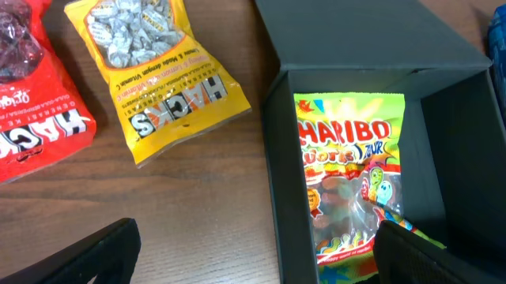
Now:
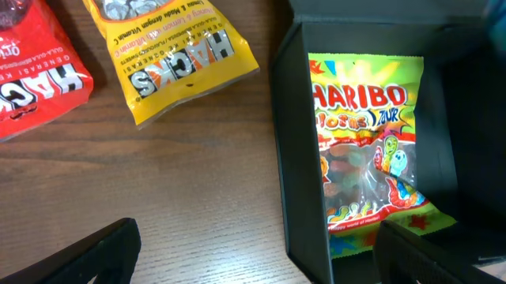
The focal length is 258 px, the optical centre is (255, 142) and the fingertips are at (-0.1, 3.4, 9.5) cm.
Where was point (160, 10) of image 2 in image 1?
[159, 59]
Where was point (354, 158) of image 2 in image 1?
[343, 190]
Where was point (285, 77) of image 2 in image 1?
[275, 117]
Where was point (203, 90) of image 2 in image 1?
[199, 130]
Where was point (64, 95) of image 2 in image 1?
[68, 138]
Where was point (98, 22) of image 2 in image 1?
[102, 69]
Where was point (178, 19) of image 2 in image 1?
[175, 66]
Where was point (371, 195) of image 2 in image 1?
[360, 225]
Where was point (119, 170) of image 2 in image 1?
[118, 207]
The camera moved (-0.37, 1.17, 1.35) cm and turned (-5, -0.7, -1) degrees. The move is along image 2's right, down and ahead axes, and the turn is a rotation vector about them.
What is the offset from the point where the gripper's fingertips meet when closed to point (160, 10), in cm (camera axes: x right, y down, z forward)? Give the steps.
Match in image 1: (159, 59)
Lens distortion: small
Without the rotation = (159, 59) rotated by (5, 0.7, 1) degrees = (161, 32)
Parallax in y = 32 - 10 = 22 px
Pixels from centre = 32 - 142 = -110 px
Depth = (focal length × move down - pixels from centre × move ahead) / parallax = (258 × 1.17 - (-110) × 1.35) / 22 = (301.86 - (-148.5)) / 22 = 450.36 / 22 = 20.5 cm
Right of the camera ≈ -7.6 cm
Down from the camera ≈ -10.7 cm
From the fingertips = (right, down, depth) - fingertips = (-7.6, -10.7, 20.5) - (-0.1, 3.4, 9.5) = (-7.5, -14.1, 11.0) cm
Would the fingertips close on that exact spot? no
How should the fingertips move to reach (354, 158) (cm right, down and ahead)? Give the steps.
Match in image 1: (343, 190)
Lens distortion: small, but the point shifts too little to triangulate reliably
Estimated depth ≈ 22.2 cm
Right of the camera = (x - centre x) × depth / focal length = (354 - 255) × 22.2 / 258 = 8.5 cm
Down from the camera = (y - centre y) × depth / focal length = (158 - 142) × 22.2 / 258 = 1.4 cm
From the fingertips = (right, down, depth) - fingertips = (8.5, 1.4, 22.2) - (-0.1, 3.4, 9.5) = (8.6, -2.0, 12.7) cm
Would the fingertips close on that exact spot? no
